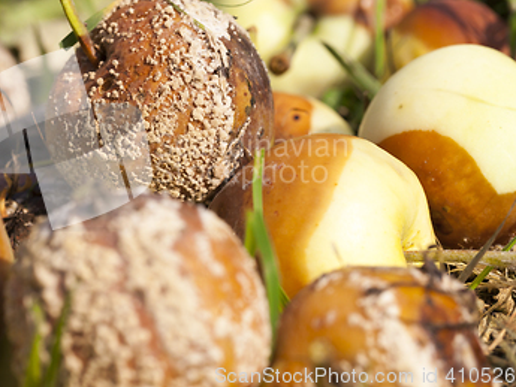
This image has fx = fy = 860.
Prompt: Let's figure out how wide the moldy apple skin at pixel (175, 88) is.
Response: 6.4 cm

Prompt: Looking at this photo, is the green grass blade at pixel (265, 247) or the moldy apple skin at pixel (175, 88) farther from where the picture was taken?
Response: the moldy apple skin

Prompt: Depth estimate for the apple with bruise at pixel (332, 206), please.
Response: 23.1 cm

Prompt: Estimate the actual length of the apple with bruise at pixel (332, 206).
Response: 5.9 cm

